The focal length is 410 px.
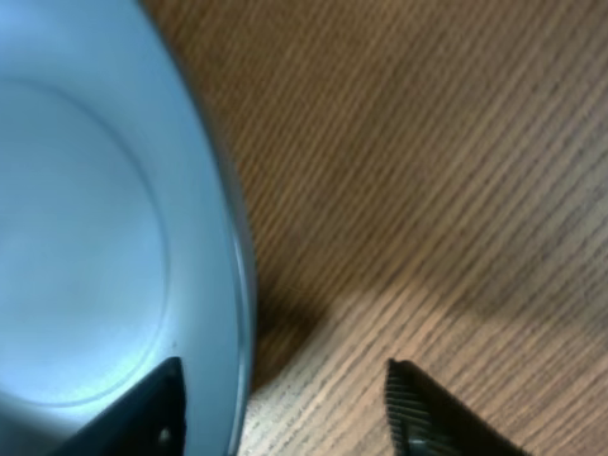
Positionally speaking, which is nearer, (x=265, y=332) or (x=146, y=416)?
(x=146, y=416)

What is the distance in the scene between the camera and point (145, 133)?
0.392ft

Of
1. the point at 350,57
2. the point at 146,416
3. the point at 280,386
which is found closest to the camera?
the point at 146,416

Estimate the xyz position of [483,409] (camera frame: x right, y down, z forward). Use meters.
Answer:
(0.051, 0.052, 0.118)

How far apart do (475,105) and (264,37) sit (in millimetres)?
59

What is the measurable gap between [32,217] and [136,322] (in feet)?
0.16

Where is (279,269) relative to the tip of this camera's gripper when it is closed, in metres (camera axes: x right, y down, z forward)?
(-0.005, -0.022, 0.028)

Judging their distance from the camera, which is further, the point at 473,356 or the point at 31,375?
the point at 31,375

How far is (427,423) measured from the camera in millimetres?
70

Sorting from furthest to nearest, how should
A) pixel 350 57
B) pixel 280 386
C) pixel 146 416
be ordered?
pixel 280 386 > pixel 350 57 > pixel 146 416

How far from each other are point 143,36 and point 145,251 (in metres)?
0.06

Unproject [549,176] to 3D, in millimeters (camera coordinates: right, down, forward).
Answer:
(62, -13, 104)

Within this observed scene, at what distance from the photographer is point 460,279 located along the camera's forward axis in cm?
11.3

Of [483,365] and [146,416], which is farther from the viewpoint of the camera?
[483,365]

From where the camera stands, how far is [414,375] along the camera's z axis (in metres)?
0.08

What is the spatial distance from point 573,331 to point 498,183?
44 mm

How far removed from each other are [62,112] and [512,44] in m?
0.13

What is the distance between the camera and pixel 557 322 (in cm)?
10.9

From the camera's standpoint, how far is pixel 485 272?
0.11 metres

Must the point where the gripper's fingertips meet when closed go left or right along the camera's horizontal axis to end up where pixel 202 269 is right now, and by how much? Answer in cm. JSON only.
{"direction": "left", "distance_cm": 2.8}

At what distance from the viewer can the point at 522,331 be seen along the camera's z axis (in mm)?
112

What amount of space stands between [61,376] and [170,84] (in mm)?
109

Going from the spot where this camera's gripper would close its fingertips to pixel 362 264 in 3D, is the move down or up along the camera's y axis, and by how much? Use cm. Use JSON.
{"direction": "up", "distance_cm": 2.4}

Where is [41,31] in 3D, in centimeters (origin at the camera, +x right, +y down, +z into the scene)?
(-7.7, -5.8, 11.8)

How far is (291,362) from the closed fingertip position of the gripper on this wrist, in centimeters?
3.3

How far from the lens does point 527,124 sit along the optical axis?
0.10 metres

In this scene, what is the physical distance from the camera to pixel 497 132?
10.5 centimetres
